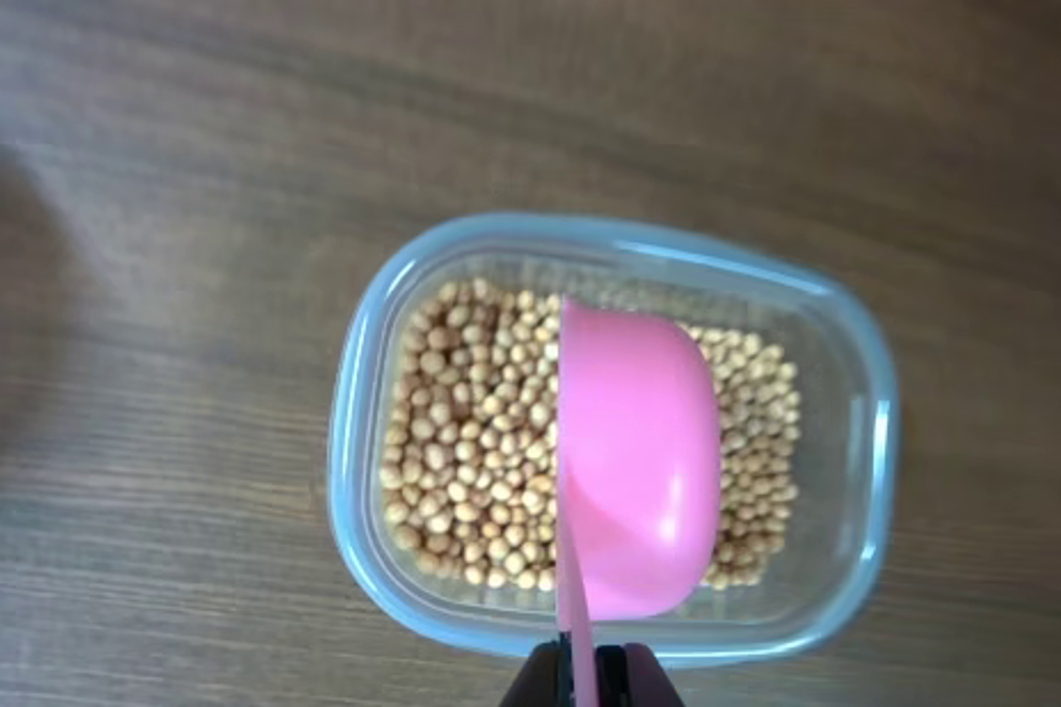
Need to know the nearer one: the pink scoop @ (x=639, y=465) or the bowl @ (x=643, y=268). -> pink scoop
Wider than 2 inches? I mean the pink scoop @ (x=639, y=465). True or false? -> False.
Measure the pink scoop @ (x=639, y=465) for me, longest side. I need it in inches. Just the number. -> 2.5
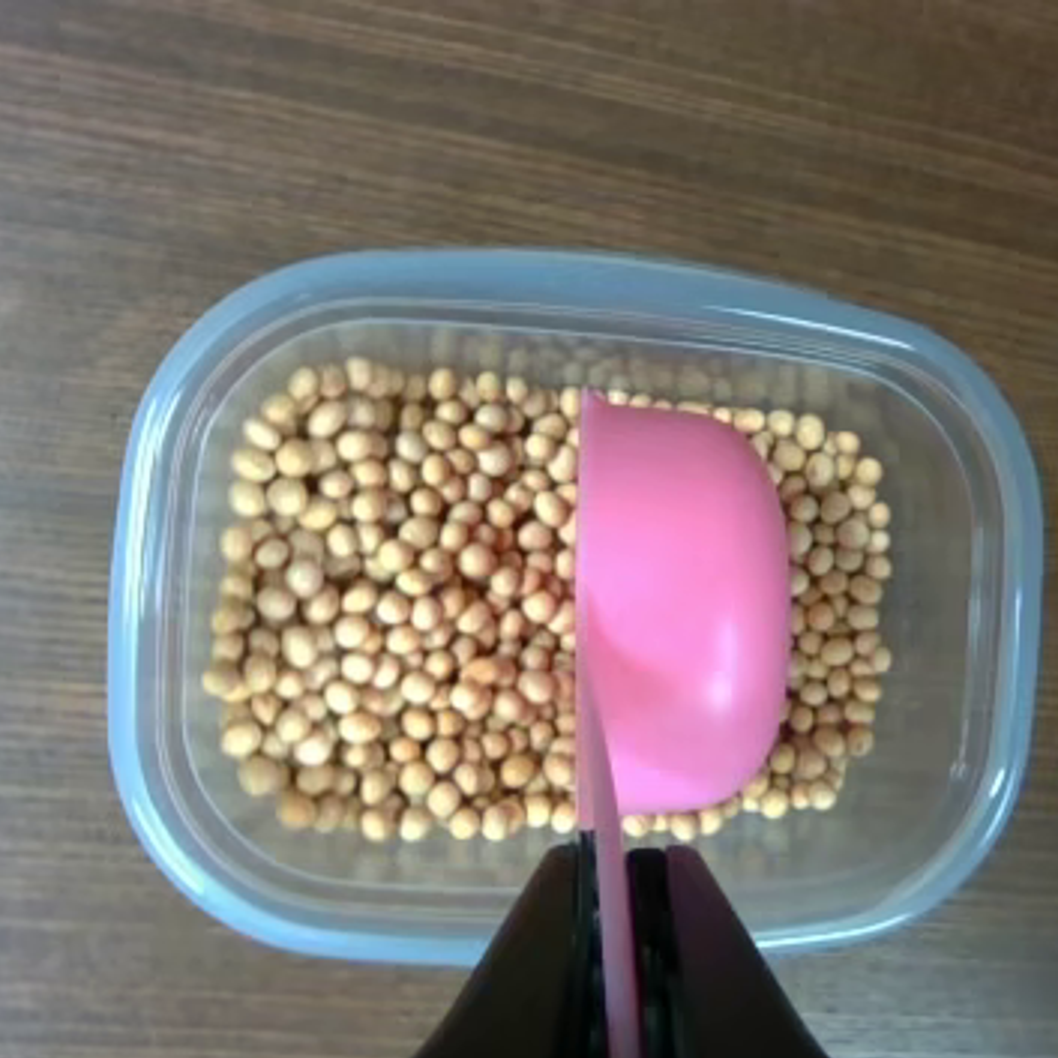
Need to know the nearer one: the pink scoop @ (x=678, y=529) or the bowl @ (x=612, y=325). -> pink scoop
